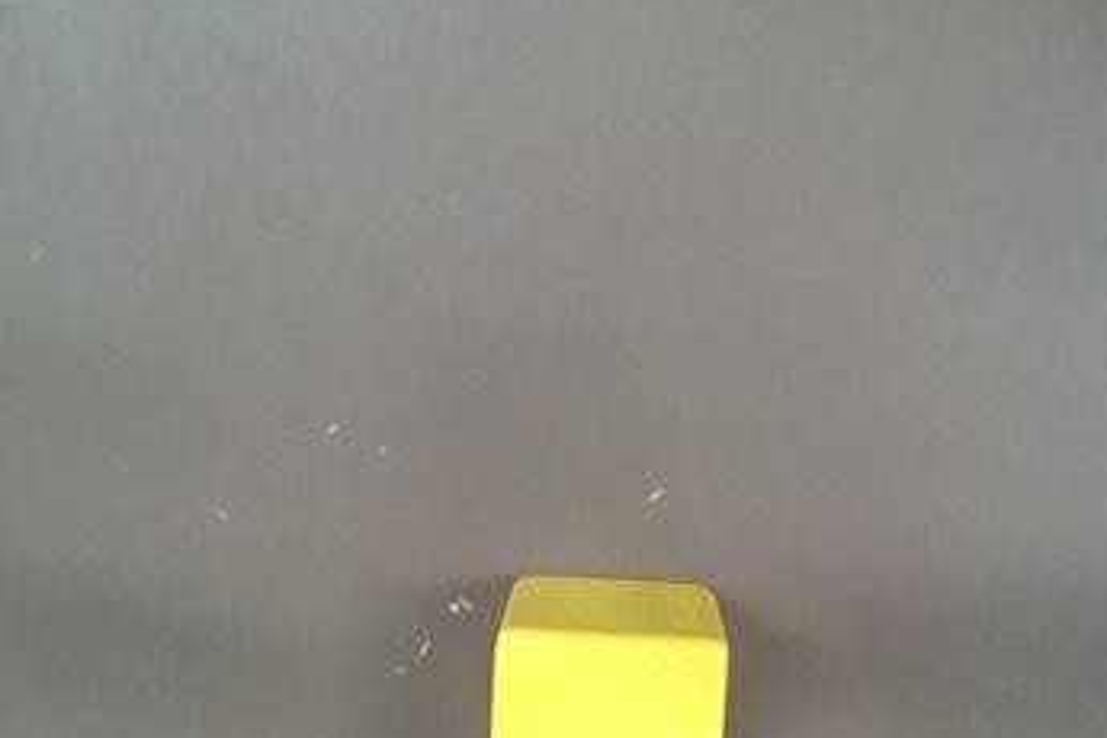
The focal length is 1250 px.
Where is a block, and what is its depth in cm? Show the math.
Location: (611, 710)
Edge pixels: (487, 708), (728, 723)
Span in pixels = √((728 − 487)² + (723 − 708)²) = 241 px
True span ≈ 5.1 cm
Depth = focal length × true span / span in pixels = 1250 × 5.1 / 241 = 26.5 cm
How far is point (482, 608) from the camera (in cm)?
30.8
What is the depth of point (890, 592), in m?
0.31
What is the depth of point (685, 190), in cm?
29.2
